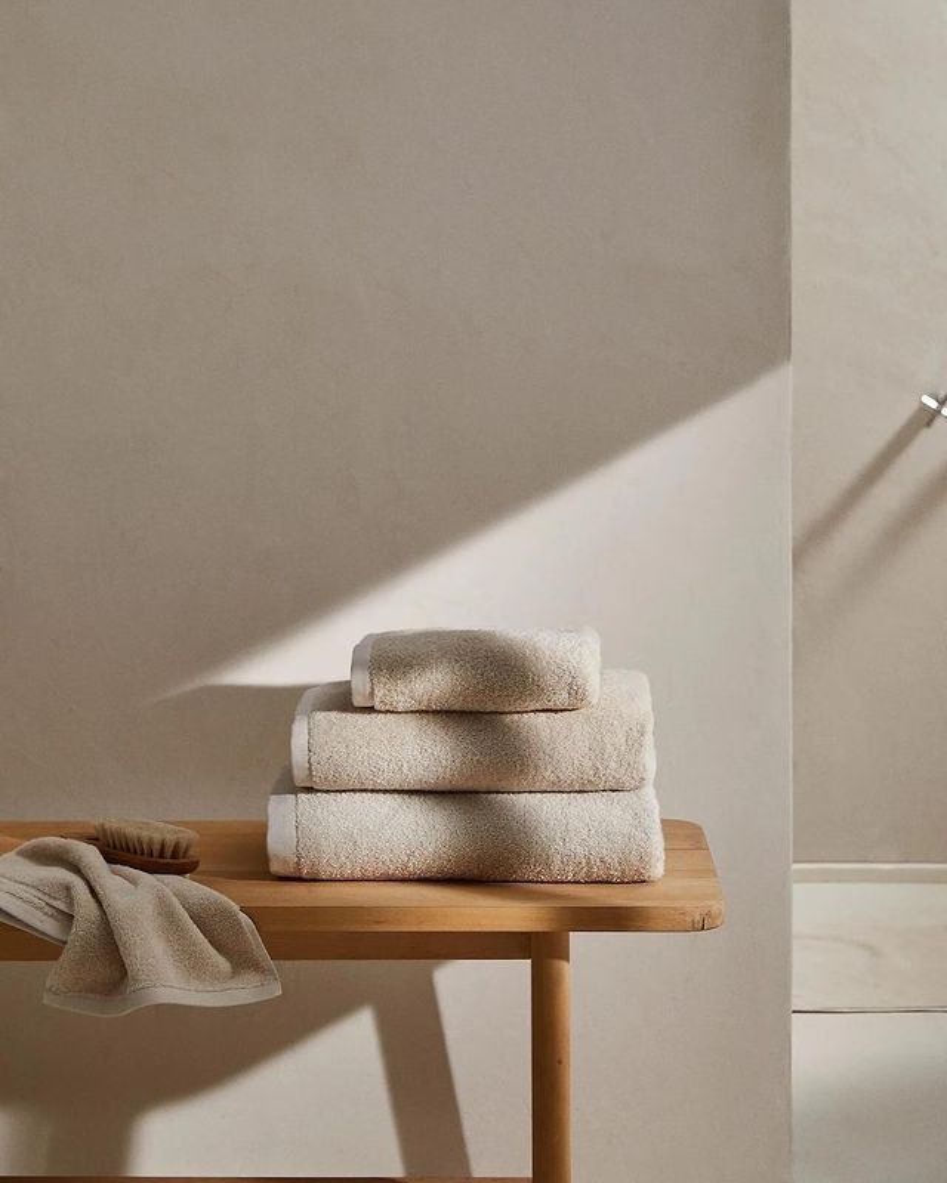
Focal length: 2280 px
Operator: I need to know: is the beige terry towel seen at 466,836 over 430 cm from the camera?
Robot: no
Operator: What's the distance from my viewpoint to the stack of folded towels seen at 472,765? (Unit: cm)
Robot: roughly 211.1 cm
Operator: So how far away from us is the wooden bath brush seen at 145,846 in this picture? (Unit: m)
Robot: roughly 2.132 m
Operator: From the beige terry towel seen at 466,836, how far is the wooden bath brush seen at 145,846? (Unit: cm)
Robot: roughly 30.2 cm
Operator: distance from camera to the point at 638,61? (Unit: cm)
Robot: roughly 249.8 cm
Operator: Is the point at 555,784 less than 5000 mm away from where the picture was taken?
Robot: yes
